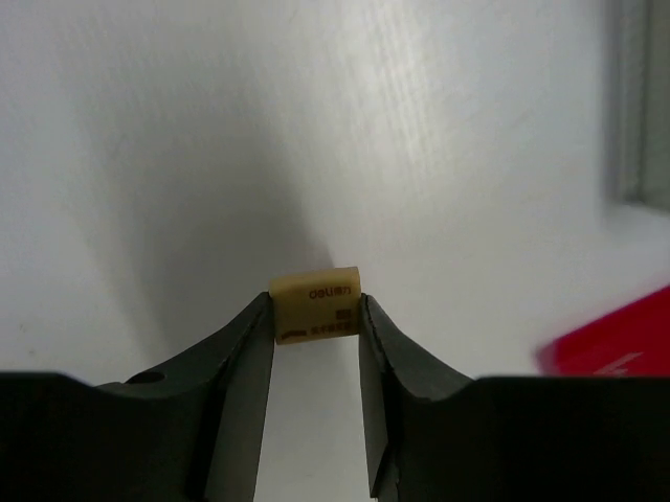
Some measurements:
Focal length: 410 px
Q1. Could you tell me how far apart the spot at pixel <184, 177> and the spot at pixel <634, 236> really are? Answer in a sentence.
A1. The spot at pixel <184, 177> and the spot at pixel <634, 236> sit about 20.8 cm from each other.

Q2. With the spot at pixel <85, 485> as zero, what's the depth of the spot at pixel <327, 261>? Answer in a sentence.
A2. Along the optical axis, the spot at pixel <327, 261> is offset behind the spot at pixel <85, 485> by 14.4 cm.

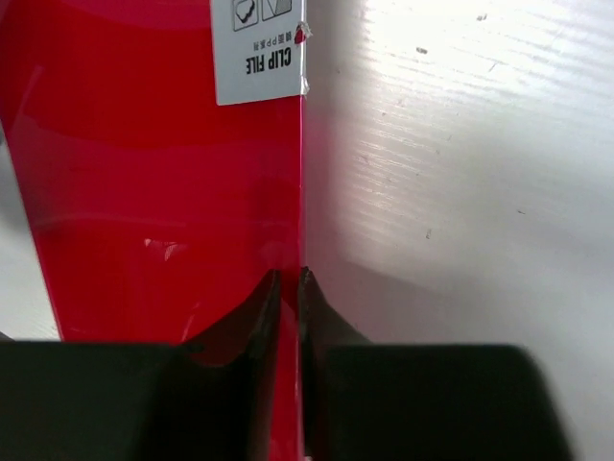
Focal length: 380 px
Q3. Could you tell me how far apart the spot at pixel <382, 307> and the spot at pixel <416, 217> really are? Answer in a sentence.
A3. The spot at pixel <382, 307> and the spot at pixel <416, 217> sit about 4.8 cm from each other.

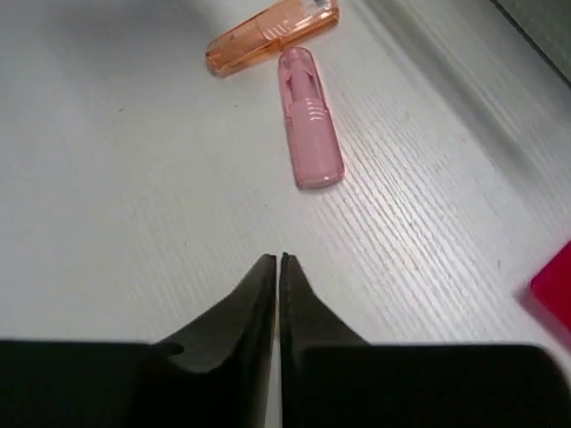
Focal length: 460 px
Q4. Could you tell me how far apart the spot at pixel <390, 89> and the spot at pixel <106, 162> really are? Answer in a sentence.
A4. The spot at pixel <390, 89> and the spot at pixel <106, 162> sit about 17.3 cm from each other.

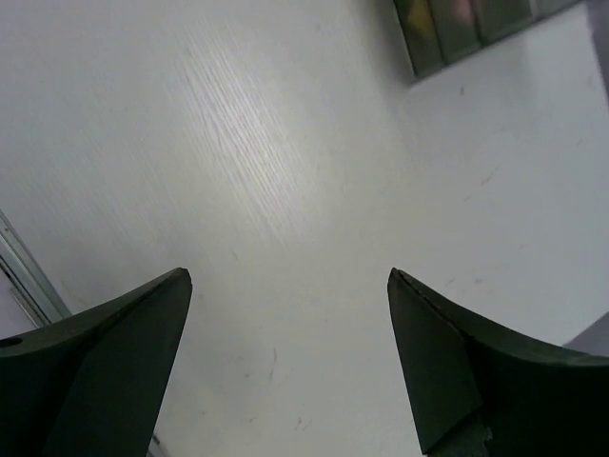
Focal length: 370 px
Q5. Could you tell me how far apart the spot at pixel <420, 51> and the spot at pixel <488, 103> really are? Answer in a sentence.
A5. The spot at pixel <420, 51> and the spot at pixel <488, 103> sit about 12.2 cm from each other.

